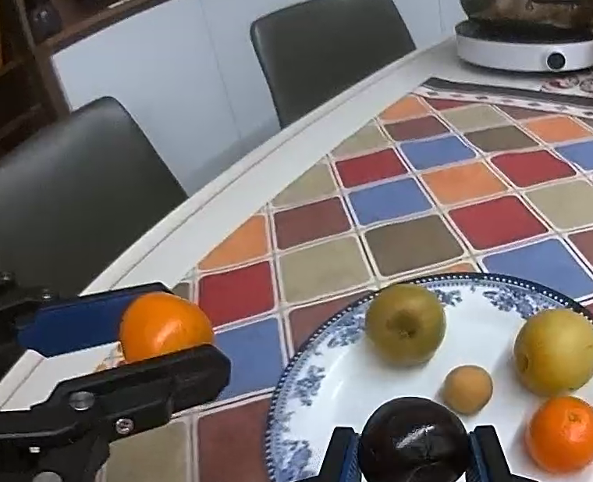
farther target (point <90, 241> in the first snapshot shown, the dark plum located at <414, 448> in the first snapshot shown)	Point <90, 241> in the first snapshot shown
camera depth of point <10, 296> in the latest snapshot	15 centimeters
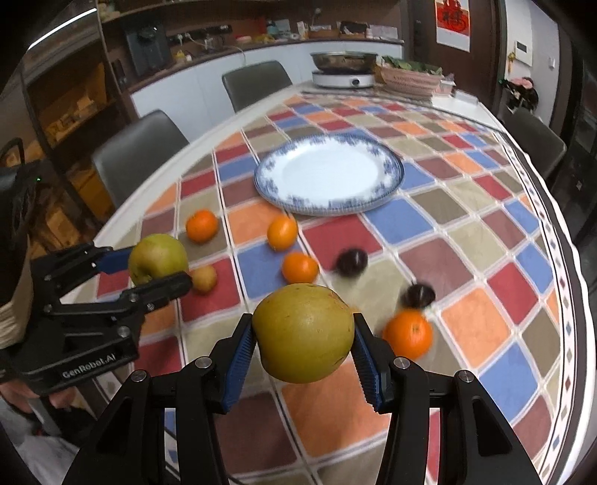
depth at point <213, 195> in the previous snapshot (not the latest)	57 centimeters
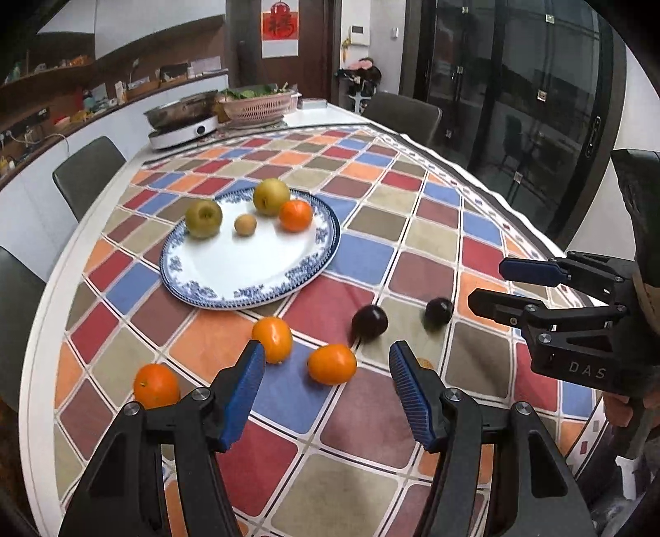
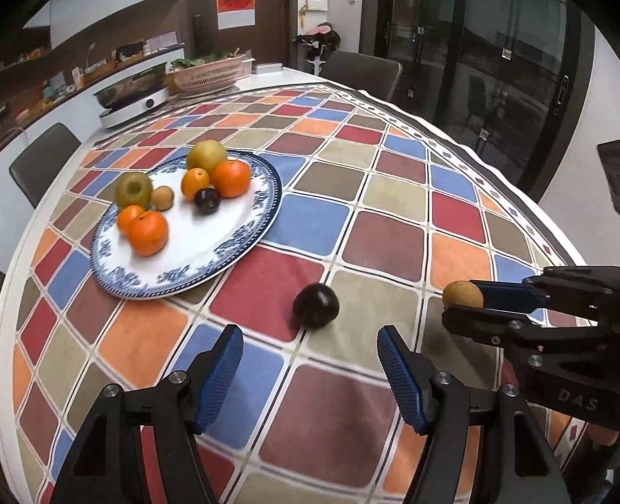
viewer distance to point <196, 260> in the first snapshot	46 centimeters
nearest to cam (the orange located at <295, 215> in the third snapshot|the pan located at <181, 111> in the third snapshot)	The orange
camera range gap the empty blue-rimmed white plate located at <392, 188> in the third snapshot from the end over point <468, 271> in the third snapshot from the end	6 centimeters
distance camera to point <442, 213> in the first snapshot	41 centimeters
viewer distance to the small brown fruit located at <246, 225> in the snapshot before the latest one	28 centimeters
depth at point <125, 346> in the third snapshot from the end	8 centimeters
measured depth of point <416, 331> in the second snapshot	14 centimeters
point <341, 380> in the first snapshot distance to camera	29 centimeters
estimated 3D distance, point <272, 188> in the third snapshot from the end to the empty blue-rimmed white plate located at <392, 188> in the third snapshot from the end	16 centimeters
